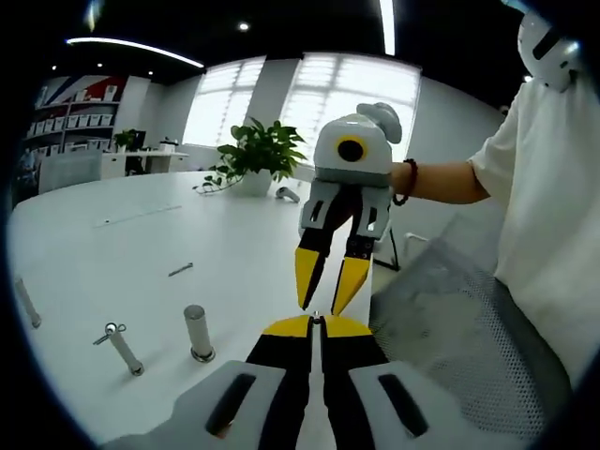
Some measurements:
> I'm trying to figure out if the spot at pixel (169,365) or the spot at pixel (292,307) is closer to the camera. Which?
The spot at pixel (169,365).
> Which is the more faraway one, the spot at pixel (196,164) or the spot at pixel (411,182)?
The spot at pixel (196,164).
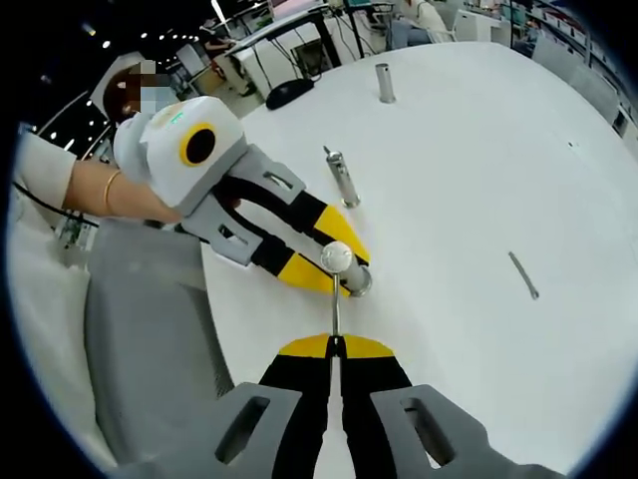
> I'm trying to figure out if the spot at pixel (386,274) or the spot at pixel (187,170) is closer to the camera. Which?
The spot at pixel (187,170).
> Which is the more faraway one, the spot at pixel (459,291) or the spot at pixel (351,358)?
The spot at pixel (459,291).
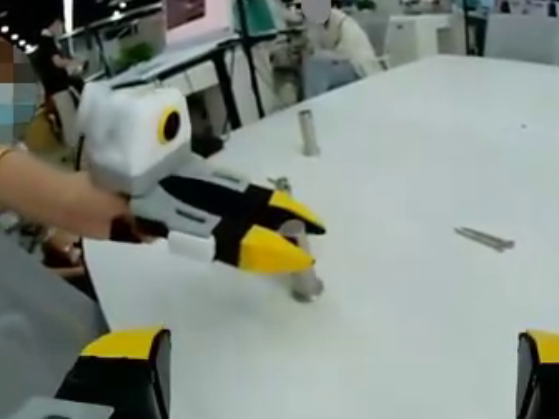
> I'm trying to figure out if the spot at pixel (458,10) or the spot at pixel (478,300) is closer to the camera. Which?
The spot at pixel (478,300).
> Which is the more faraway one, the spot at pixel (436,0) or the spot at pixel (336,22)?
The spot at pixel (436,0).
